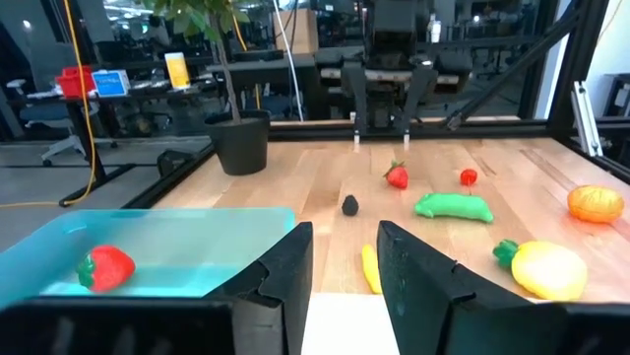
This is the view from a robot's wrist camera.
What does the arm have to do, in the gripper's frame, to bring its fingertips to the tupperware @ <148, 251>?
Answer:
left by 203 mm; down by 142 mm; forward by 212 mm
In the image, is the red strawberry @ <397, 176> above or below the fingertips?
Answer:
above
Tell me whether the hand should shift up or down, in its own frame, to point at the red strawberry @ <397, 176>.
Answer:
down
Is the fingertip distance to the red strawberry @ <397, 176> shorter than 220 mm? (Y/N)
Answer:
N
